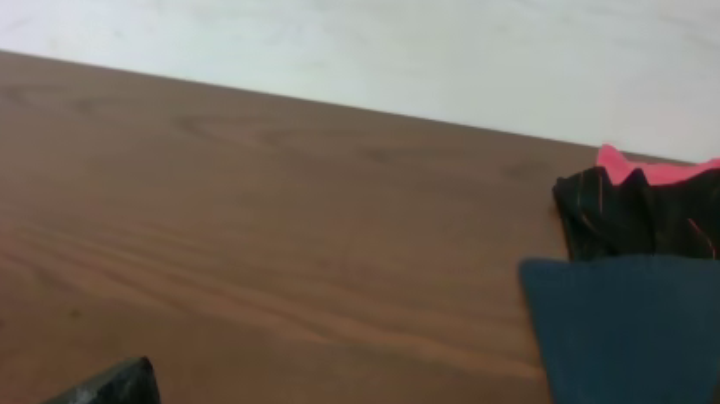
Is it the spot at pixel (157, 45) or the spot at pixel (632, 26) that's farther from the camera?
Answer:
spot at pixel (157, 45)
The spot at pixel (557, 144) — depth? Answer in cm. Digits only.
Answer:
56.9
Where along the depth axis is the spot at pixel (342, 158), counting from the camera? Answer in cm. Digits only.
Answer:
52.5
